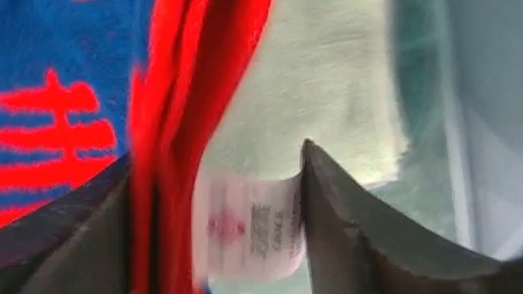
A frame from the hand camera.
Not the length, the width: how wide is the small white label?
about 2.7 cm
